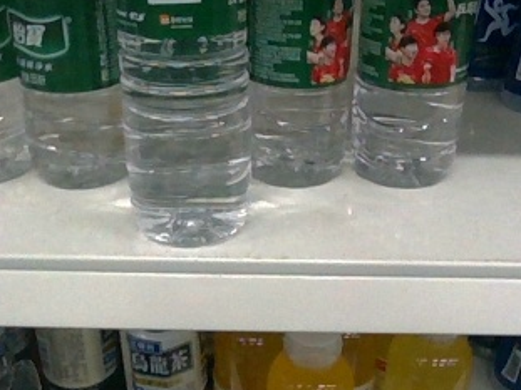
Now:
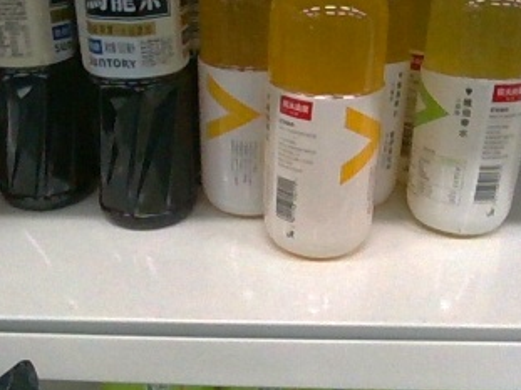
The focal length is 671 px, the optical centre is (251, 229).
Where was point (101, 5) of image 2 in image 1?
[143, 369]
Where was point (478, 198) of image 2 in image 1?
out of view
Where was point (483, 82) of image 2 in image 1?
out of view
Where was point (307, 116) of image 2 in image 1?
out of view
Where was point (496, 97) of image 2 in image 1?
out of view
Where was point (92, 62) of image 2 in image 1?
out of view
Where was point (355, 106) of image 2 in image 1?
out of view
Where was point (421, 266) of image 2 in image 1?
out of view
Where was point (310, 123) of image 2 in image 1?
out of view
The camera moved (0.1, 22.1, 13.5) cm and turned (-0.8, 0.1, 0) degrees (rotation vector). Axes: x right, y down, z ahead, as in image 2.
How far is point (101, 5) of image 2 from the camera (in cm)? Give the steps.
In image 1: (143, 369)
Lens distortion: small
Without the rotation = (143, 369) rotated by (0.8, -0.1, 0) degrees = (142, 359)
Parallax in y = 359 - 5 = 354 px
Pixels from centre = 359 - 229 = 130 px
Depth = (focal length * move down - pixels from centre * move ahead) / parallax = (671 * 22.1 - 130 * 13.5) / 354 = (14829.1 - 1755) / 354 = 13074.1 / 354 = 36.9 cm
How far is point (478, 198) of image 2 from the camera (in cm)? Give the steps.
In image 1: out of view, so can't triangulate
Depth ~ 41.0 cm
